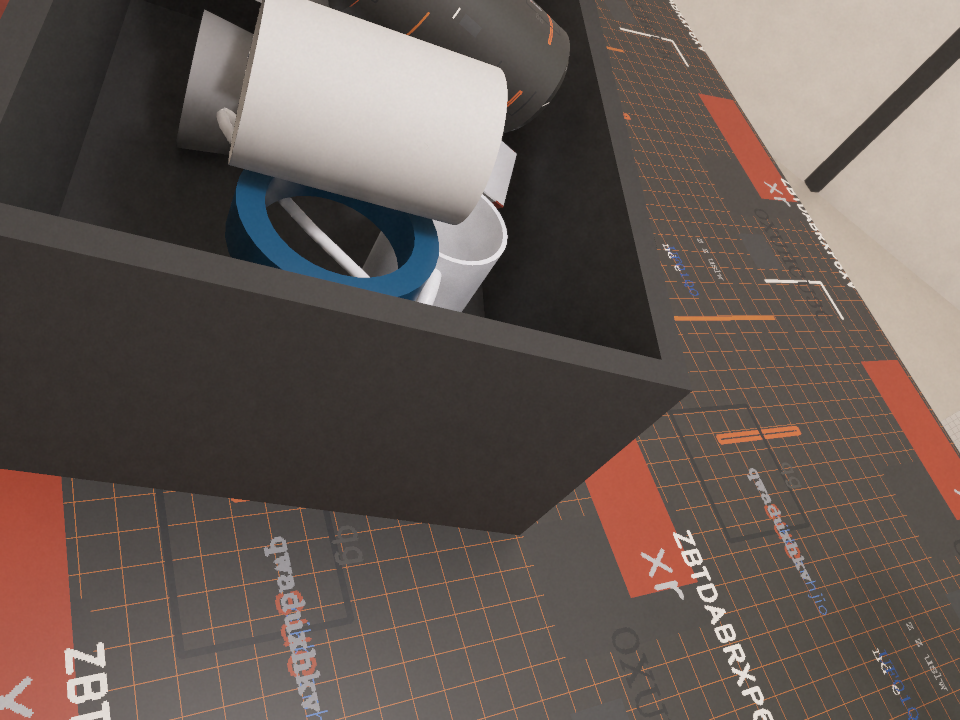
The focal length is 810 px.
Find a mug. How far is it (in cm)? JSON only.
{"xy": [367, 112], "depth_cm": 34.6}
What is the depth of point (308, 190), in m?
0.426
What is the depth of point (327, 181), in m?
0.368
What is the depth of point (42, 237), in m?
0.264
